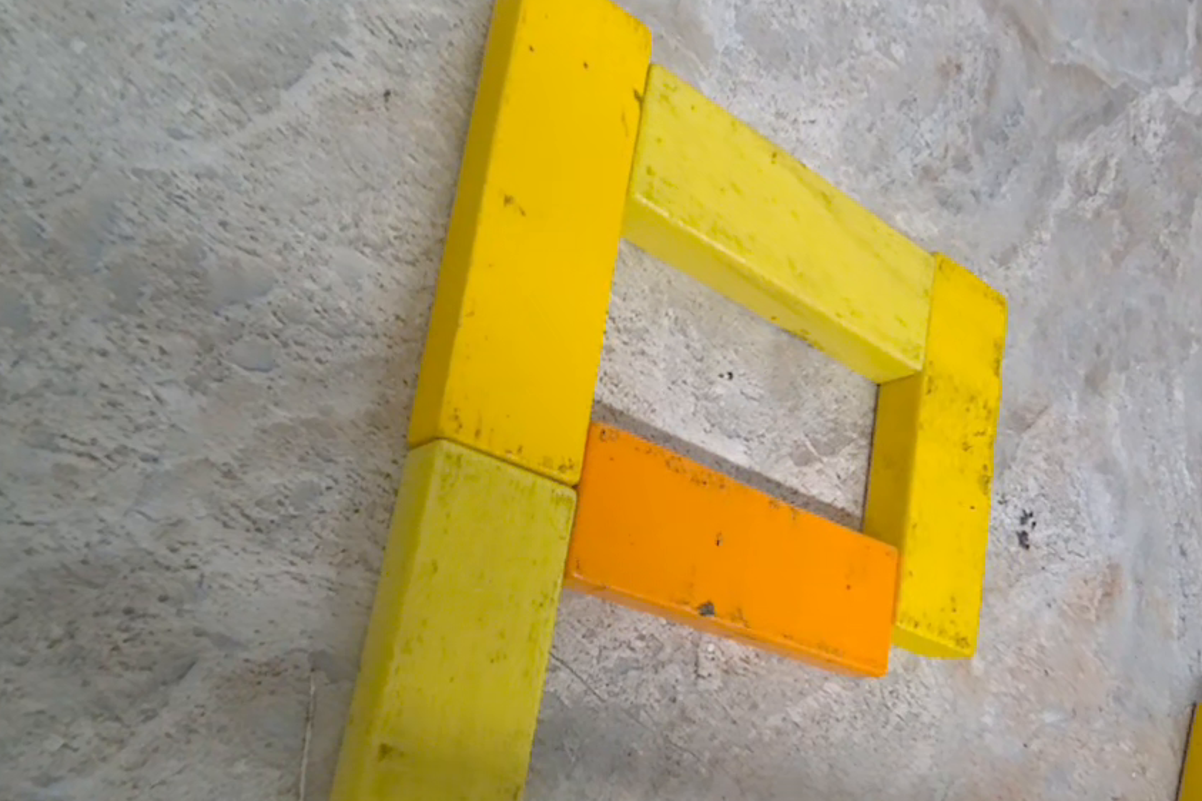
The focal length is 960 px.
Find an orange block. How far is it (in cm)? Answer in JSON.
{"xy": [690, 546], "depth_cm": 18.1}
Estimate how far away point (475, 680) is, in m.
0.154
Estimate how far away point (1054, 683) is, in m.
0.261
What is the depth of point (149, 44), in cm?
14.8
